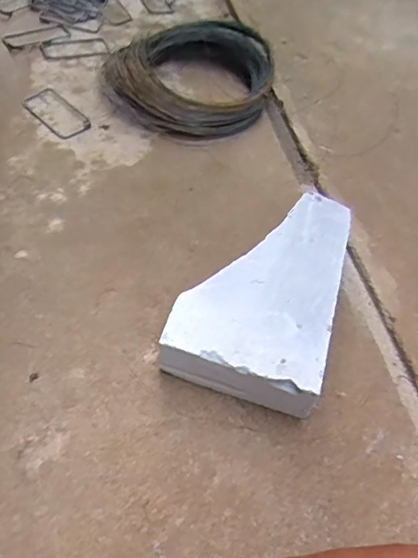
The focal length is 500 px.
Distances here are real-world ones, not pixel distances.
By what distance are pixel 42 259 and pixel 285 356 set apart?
41.2 centimetres

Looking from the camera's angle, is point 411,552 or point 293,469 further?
point 293,469

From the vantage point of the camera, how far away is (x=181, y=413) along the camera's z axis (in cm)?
61.9

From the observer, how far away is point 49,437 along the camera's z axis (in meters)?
0.584

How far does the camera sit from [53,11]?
1247mm

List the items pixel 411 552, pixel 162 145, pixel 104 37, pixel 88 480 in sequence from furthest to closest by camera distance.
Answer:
pixel 104 37 → pixel 162 145 → pixel 88 480 → pixel 411 552

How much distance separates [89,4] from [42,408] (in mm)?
1107

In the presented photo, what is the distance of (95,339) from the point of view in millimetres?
668

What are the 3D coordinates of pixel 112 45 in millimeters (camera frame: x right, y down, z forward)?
(-234, -561, 1193)

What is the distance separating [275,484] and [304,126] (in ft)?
2.481

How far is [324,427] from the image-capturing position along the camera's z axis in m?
0.633

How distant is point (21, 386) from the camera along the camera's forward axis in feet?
2.084

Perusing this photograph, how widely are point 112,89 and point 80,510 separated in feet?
2.667

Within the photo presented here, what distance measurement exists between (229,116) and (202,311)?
0.529 m

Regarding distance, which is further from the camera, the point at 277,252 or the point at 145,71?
the point at 145,71

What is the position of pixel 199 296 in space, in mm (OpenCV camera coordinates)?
(-13, 22, 648)

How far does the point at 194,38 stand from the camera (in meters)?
1.098

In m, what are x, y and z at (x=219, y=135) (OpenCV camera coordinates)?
(0.021, -0.287, 0.993)

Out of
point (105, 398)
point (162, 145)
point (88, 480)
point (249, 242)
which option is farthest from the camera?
point (162, 145)

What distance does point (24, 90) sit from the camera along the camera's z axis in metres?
1.030

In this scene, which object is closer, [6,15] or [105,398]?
[105,398]

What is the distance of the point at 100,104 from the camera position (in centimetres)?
101.7
